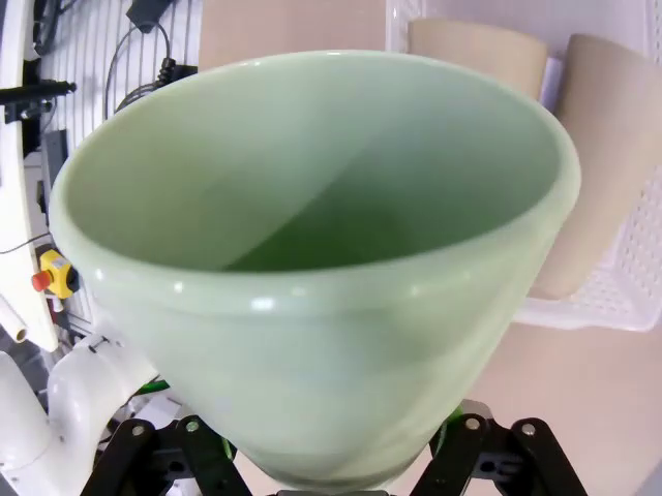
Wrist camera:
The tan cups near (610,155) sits 16.3 centimeters from the camera.
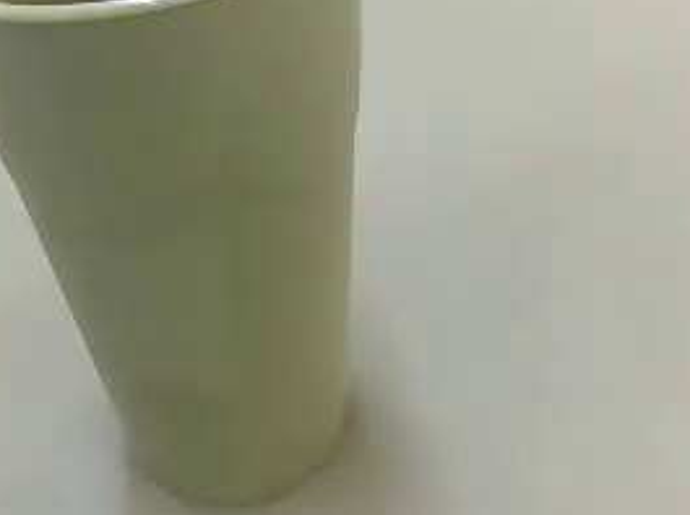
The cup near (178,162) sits 16.6 centimeters from the camera.
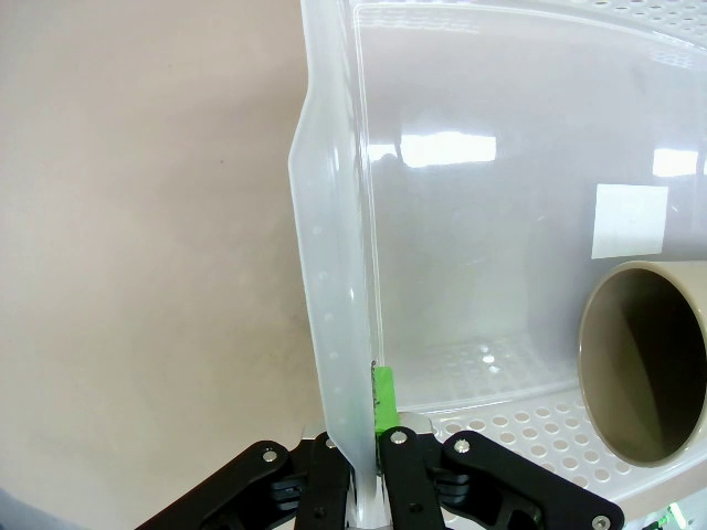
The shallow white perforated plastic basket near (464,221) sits 16.0 centimeters from the camera.
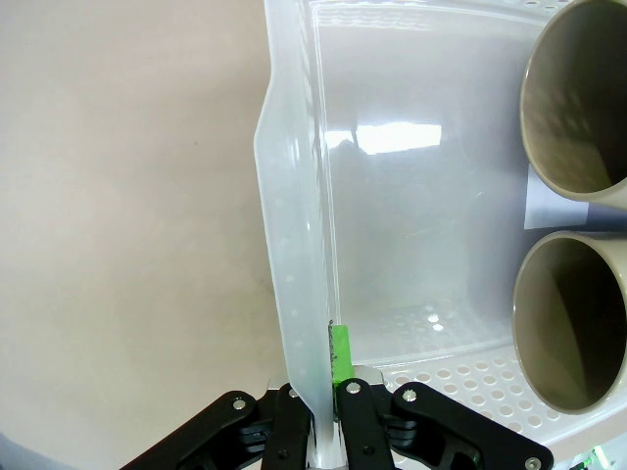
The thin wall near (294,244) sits 8.3 centimeters from the camera.
